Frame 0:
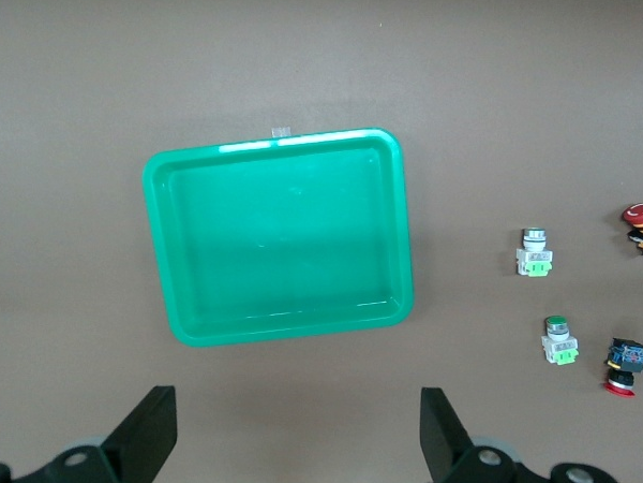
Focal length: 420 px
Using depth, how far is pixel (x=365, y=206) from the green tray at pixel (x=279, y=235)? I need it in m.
0.12 metres
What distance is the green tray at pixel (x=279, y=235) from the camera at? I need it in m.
0.57 metres
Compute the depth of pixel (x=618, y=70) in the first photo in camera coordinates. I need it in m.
0.54 metres
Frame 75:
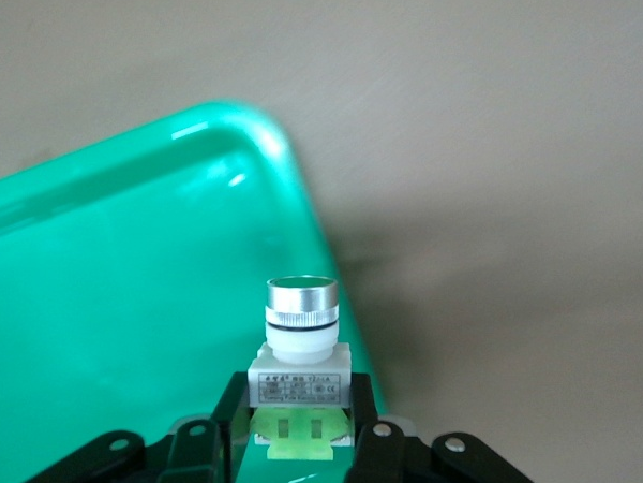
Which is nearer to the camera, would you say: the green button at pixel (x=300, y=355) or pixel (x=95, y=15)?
the green button at pixel (x=300, y=355)
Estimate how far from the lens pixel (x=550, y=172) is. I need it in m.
0.24 metres
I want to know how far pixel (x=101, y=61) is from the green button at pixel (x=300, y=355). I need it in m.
0.21 metres
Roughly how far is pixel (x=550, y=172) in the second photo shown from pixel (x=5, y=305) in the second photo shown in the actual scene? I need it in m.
0.35 metres
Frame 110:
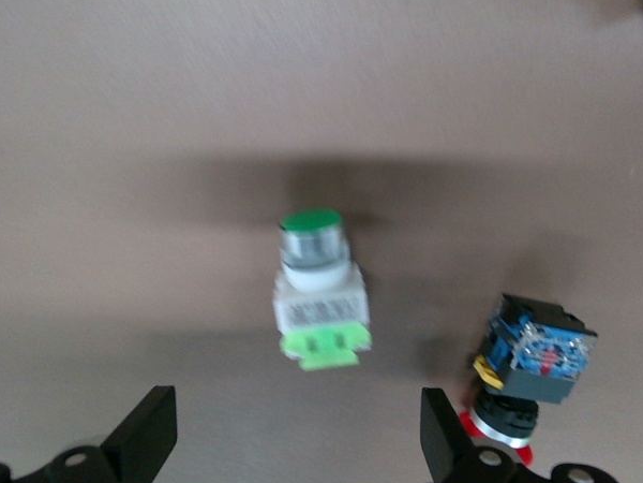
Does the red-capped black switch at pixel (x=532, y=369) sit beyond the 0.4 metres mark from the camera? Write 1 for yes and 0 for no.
0
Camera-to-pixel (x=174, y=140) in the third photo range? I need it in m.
0.17 metres
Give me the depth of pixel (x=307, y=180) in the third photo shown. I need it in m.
0.18 metres
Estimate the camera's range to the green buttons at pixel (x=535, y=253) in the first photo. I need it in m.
0.55 metres
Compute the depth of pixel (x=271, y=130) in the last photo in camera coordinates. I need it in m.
0.17 metres
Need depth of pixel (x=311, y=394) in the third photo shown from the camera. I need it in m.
0.22 metres
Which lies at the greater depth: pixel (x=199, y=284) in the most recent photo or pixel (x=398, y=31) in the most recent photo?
pixel (x=199, y=284) in the most recent photo
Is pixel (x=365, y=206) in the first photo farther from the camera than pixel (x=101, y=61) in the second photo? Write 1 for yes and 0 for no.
1
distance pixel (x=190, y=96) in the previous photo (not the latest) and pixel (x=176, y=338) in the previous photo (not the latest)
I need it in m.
0.15 metres
